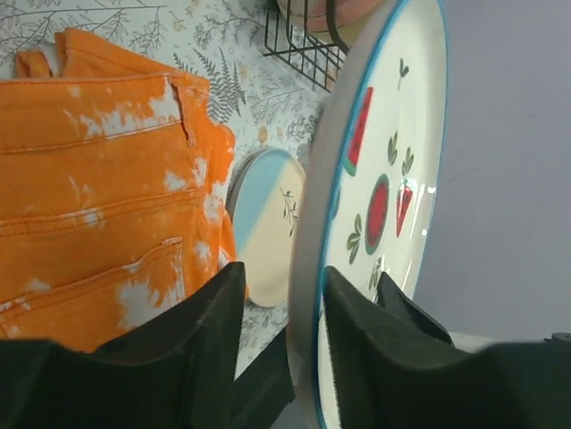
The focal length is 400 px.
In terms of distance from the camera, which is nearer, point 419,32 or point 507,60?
point 419,32

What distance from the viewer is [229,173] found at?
41.0 centimetres

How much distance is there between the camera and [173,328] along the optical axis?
84 millimetres

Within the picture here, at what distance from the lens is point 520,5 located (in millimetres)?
657

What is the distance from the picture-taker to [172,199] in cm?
33.1

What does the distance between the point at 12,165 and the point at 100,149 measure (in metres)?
0.055

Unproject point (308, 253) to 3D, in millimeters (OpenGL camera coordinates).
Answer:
(7, -12, -123)

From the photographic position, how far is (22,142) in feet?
0.750

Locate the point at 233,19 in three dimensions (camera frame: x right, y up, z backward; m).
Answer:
(-0.058, 0.218, -0.450)

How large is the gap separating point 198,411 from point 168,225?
0.266m

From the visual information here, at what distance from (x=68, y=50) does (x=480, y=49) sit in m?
0.677

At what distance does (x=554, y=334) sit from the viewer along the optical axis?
0.731 metres

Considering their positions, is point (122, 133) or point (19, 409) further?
point (122, 133)

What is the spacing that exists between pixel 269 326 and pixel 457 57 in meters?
0.571

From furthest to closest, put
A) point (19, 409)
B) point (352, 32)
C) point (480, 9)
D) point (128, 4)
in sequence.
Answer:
point (480, 9) > point (352, 32) > point (128, 4) > point (19, 409)

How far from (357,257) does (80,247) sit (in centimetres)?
18.5

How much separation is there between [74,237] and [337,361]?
0.218m

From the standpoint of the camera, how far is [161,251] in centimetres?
32.9

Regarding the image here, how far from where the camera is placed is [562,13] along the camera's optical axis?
2.085ft

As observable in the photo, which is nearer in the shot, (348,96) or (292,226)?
(348,96)

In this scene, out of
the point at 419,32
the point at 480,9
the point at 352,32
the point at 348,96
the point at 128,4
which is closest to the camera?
the point at 348,96

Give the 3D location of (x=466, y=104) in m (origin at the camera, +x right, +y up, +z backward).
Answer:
(0.331, 0.201, -0.733)

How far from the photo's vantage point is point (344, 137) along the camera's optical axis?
127mm
